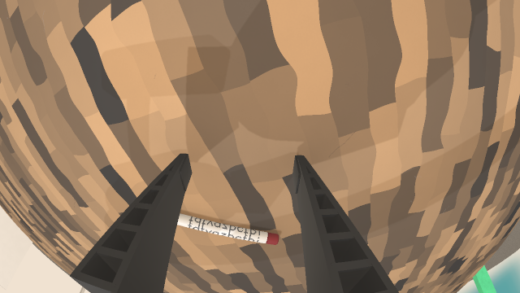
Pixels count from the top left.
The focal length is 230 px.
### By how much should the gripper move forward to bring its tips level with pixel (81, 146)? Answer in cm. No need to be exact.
About 1cm.

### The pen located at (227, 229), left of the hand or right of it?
Left.

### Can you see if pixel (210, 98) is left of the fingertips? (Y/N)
Y.

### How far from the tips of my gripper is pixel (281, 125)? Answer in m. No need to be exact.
About 0.03m.

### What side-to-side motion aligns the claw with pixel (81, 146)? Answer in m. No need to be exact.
Left 0.13m.

